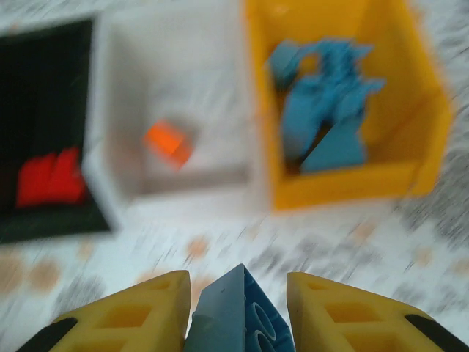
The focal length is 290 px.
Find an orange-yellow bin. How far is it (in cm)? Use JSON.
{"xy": [352, 182], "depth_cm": 20.4}
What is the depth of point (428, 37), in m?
0.283
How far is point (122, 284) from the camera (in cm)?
24.5
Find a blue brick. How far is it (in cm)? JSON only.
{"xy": [238, 315], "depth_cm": 7.6}
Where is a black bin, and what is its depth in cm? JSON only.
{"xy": [44, 220], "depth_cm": 22.4}
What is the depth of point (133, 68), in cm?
27.4
